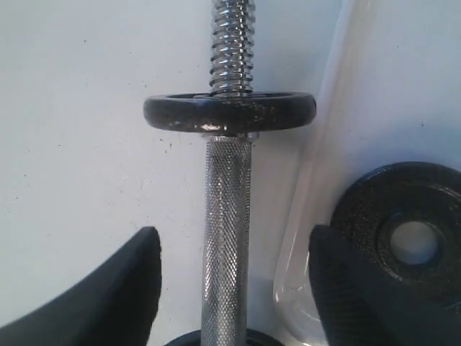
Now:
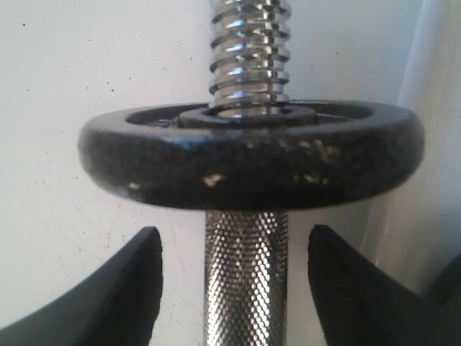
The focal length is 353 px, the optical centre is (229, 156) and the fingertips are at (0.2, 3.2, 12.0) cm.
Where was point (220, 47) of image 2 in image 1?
[216, 61]
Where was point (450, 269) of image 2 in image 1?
[347, 187]
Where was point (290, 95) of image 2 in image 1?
[254, 88]
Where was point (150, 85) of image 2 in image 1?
[173, 82]
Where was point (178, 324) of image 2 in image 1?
[187, 237]
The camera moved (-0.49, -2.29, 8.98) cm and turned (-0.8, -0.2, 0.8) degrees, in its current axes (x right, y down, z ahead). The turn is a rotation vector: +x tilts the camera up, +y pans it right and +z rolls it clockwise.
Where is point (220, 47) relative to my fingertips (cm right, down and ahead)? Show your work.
In image 1: (216, 61)
Lens distortion: small
Corrected for the turn = (216, 61) rotated by (0.8, 0.2, -0.8) degrees = (216, 56)
Disparity in y = 56 - 47 = 9 px, too small to triangulate
Depth by eye ~ 10.0 cm
Right of the camera = (x - centre x) * depth / focal length = (220 - 229) * 10.0 / 353 = -0.3 cm
Down from the camera = (y - centre y) * depth / focal length = (47 - 156) * 10.0 / 353 = -3.1 cm
Offset = (right, down, depth) - fingertips = (-0.3, -3.1, 10.0) - (0.2, 3.2, 12.0) = (-0.5, -6.3, -2.0) cm
Between the fingers? no
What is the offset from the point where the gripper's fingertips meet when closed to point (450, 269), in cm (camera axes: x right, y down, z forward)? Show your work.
In image 1: (347, 187)
Lens distortion: small
Corrected for the turn = (347, 187) rotated by (0.8, 0.2, -0.8) degrees = (349, 180)
Disparity in x = 349 - 450 = -101 px
Pixels from centre = 349 - 229 = 120 px
Depth = (focal length * move right - pixels from centre * move ahead) / disparity = (353 * (-0.49) - 120 * 8.98) / (-101) = (-172.97 - 1077.6) / (-101) = -1250.57 / (-101) = 12.4 cm
Right of the camera = (x - centre x) * depth / focal length = (450 - 229) * 12.4 / 353 = 7.8 cm
Down from the camera = (y - centre y) * depth / focal length = (269 - 156) * 12.4 / 353 = 4.0 cm
Offset = (right, down, depth) - fingertips = (7.8, 4.0, 12.4) - (0.2, 3.2, 12.0) = (7.6, 0.8, 0.4) cm
Between the fingers? no
